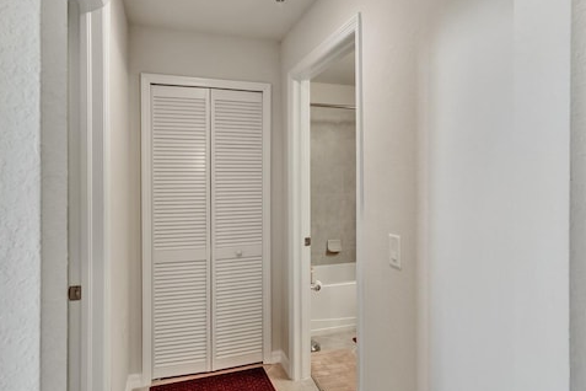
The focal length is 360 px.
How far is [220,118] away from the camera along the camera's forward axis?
2.60 m

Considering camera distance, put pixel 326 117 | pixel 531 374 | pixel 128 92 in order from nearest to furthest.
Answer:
pixel 531 374 < pixel 128 92 < pixel 326 117

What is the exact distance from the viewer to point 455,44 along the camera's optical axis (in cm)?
107

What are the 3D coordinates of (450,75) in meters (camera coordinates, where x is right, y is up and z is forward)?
(0.49, 0.38, 1.10)

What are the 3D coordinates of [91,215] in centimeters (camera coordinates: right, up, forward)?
(-79, -8, 144)

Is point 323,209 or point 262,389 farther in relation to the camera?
point 323,209

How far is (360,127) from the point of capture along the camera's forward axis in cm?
161

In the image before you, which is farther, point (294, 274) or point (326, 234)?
point (326, 234)

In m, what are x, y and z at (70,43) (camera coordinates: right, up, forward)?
(-0.88, 0.60, 1.42)

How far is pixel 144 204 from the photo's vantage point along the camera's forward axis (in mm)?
2465

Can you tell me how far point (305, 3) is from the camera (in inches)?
82.5

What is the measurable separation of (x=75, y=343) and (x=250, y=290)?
138 cm

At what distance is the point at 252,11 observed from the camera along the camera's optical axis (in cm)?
222

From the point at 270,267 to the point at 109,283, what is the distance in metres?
1.34

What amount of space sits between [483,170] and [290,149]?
1.61 metres

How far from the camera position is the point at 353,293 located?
3.52m

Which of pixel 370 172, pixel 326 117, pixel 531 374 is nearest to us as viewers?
pixel 531 374

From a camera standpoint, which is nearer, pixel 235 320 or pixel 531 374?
pixel 531 374

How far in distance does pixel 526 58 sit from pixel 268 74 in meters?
2.25

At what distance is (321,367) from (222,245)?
115 centimetres

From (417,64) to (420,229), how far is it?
58cm

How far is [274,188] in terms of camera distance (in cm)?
277

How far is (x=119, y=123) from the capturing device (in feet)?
6.29
